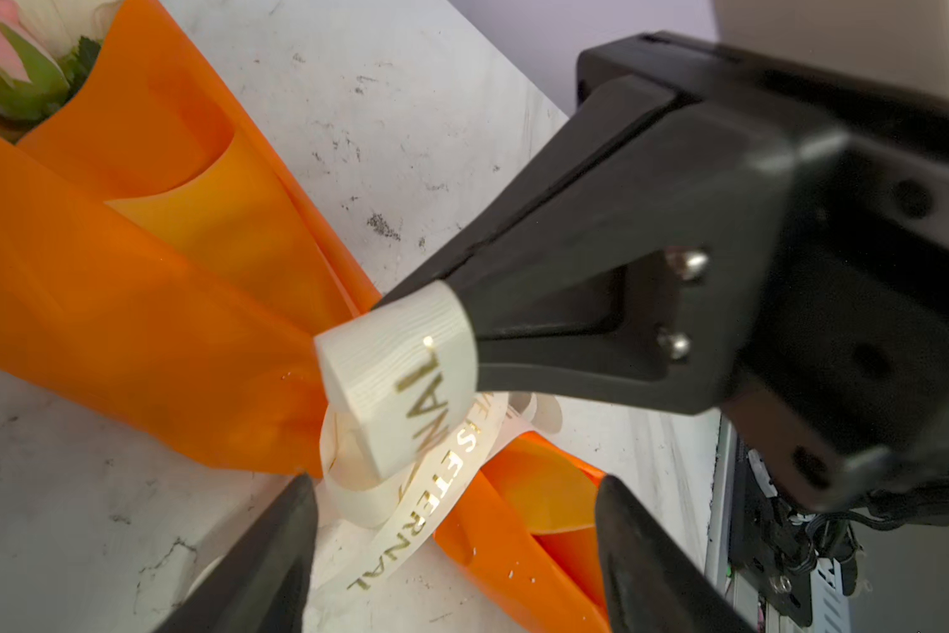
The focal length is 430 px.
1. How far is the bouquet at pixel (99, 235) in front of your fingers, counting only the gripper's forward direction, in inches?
Looks like 3.0 inches.
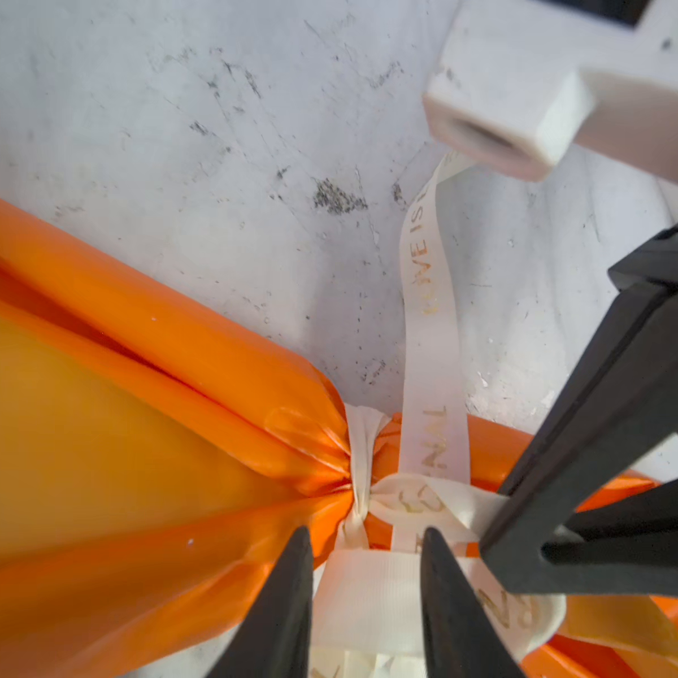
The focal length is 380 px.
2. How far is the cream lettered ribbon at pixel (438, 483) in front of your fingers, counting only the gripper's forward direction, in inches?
Looks like 0.8 inches.
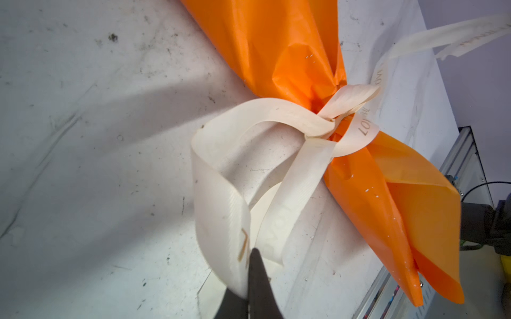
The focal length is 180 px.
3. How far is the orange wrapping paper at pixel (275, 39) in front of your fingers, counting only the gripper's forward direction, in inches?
Looks like 3.8 inches.
